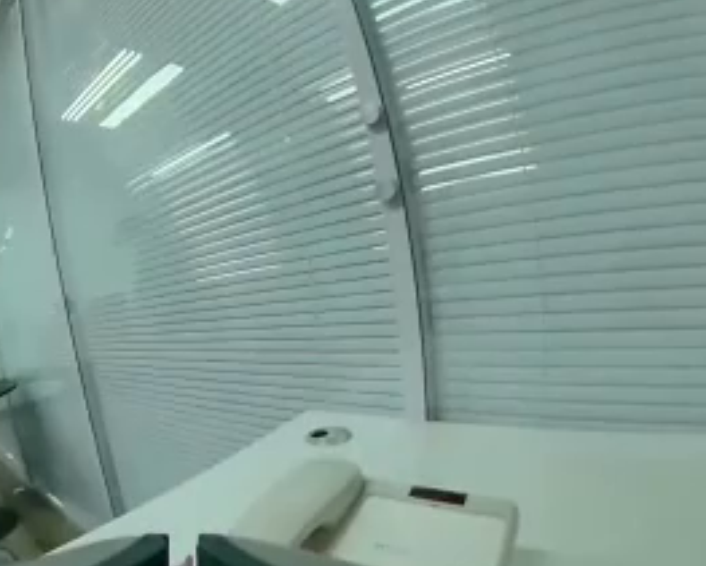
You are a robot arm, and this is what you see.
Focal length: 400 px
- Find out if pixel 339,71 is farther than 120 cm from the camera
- No
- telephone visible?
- Yes
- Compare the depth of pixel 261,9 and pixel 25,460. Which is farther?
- Pixel 25,460
